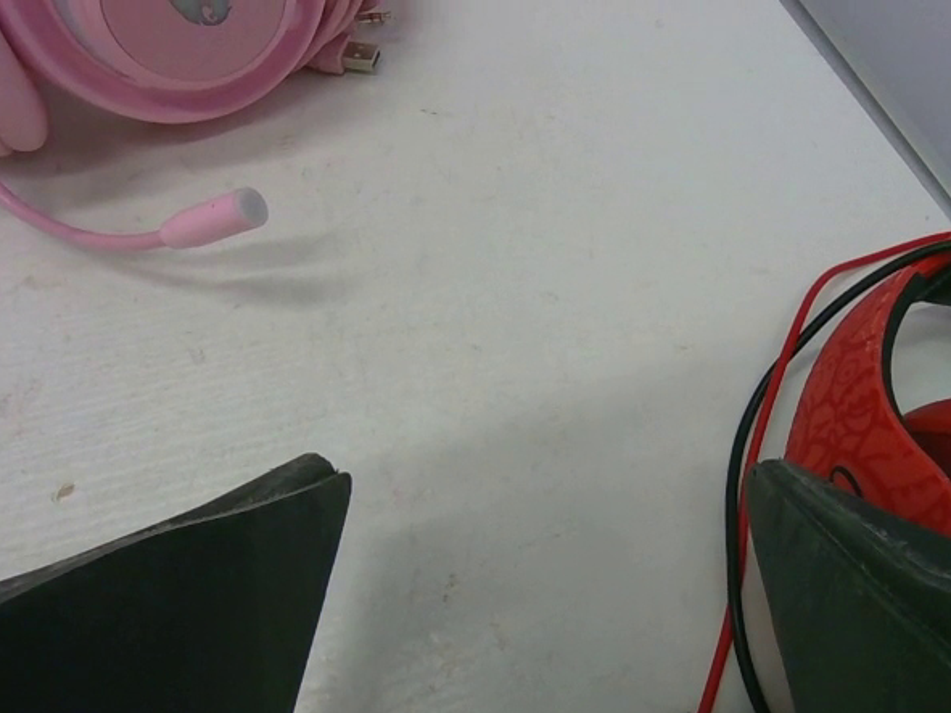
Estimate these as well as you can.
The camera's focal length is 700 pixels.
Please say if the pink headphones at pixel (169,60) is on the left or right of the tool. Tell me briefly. Should be left.
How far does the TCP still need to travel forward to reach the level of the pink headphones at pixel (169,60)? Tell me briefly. Looks like 130 mm.
